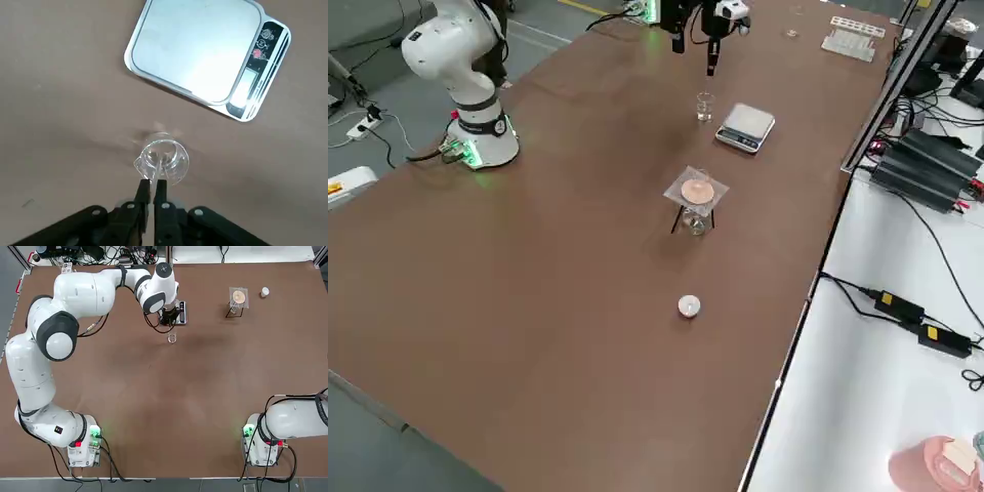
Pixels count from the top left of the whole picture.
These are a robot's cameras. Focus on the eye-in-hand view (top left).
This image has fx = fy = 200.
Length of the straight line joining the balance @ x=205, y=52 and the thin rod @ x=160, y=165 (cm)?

15.6

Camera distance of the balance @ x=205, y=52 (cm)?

25.5

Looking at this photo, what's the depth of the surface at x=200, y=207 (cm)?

10.6

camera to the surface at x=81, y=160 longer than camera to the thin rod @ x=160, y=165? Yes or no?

Yes.

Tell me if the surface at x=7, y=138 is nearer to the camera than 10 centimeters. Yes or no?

No.

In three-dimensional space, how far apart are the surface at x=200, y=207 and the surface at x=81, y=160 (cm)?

23.6

